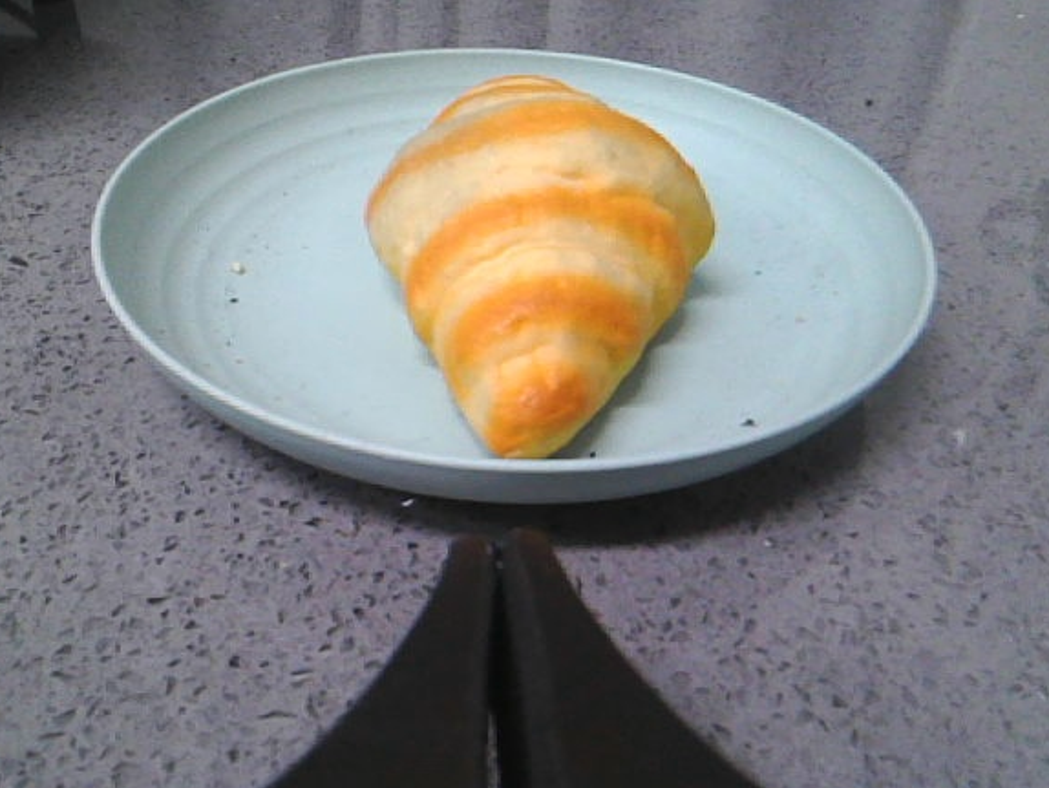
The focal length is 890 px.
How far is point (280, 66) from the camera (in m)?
0.358
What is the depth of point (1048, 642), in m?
0.158
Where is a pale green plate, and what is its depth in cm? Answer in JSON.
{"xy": [231, 253], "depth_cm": 23.9}
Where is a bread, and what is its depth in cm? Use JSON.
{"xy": [541, 271], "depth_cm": 18.4}
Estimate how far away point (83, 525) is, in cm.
17.1
